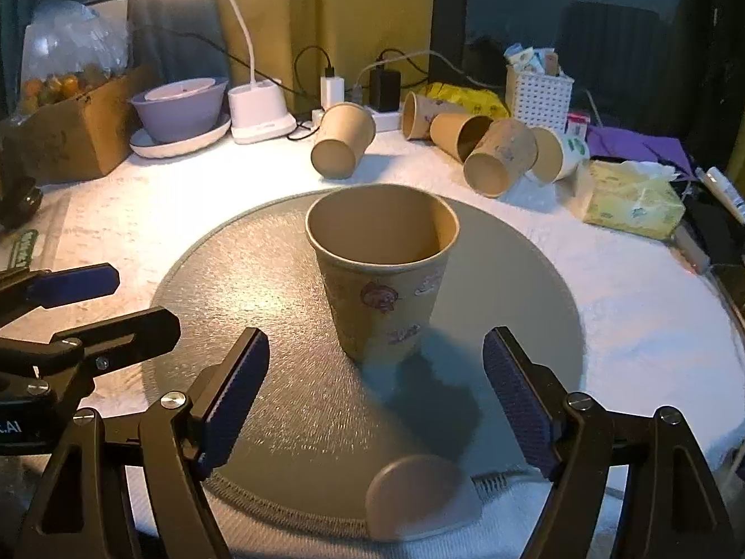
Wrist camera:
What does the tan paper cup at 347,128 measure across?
56 mm
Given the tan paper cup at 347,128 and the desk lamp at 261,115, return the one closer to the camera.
the tan paper cup
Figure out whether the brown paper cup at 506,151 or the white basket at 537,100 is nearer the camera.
the brown paper cup
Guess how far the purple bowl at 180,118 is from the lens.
425 mm
